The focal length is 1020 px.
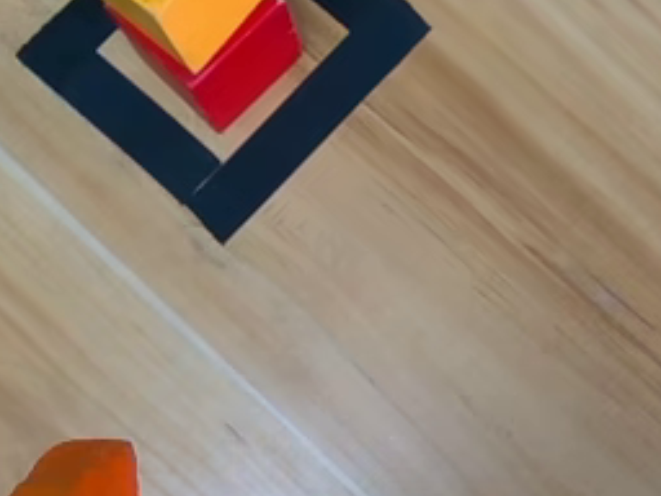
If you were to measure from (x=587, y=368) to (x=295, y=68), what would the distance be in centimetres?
14.2

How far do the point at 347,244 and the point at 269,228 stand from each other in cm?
2.7

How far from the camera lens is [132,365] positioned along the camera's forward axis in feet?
1.12

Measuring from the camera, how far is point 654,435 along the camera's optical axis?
0.32m

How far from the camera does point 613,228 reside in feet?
1.09

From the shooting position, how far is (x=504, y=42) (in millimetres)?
354

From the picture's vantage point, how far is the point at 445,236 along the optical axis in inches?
13.38

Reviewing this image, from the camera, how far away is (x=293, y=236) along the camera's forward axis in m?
0.35

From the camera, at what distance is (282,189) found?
350mm

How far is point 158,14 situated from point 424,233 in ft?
0.36

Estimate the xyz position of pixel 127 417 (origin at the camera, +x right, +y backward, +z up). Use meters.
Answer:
(-0.067, -0.337, -0.057)

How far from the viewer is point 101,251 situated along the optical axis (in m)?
0.35

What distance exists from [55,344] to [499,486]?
156 mm

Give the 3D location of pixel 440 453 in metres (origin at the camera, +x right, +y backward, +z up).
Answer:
(0.036, -0.322, -0.067)

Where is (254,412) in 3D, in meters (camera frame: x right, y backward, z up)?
(-0.025, -0.333, -0.054)

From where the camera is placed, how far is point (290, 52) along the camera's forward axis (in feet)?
1.15

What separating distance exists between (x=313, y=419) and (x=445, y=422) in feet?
0.14
